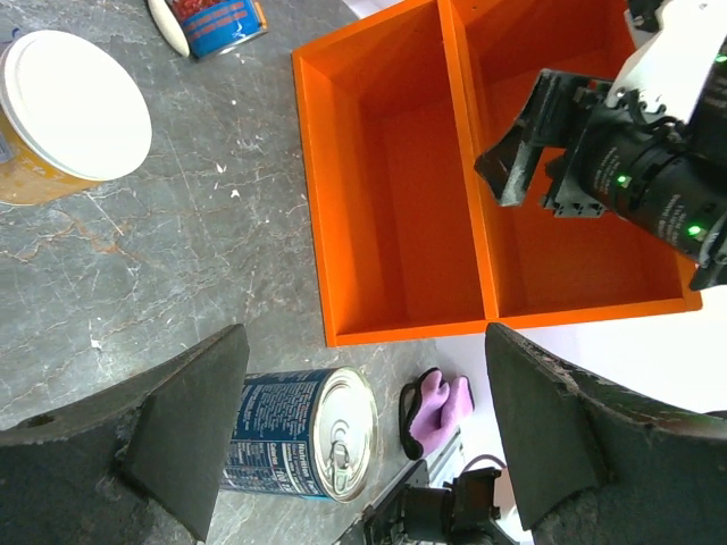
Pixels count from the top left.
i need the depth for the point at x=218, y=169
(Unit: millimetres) 379 millimetres
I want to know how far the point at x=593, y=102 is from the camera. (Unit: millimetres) 294 millimetres
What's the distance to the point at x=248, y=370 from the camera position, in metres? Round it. 0.37 metres
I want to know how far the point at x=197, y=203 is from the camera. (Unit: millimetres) 350 millimetres
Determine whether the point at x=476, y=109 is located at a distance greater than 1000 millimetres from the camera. Nope
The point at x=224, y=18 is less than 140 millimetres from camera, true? Nope
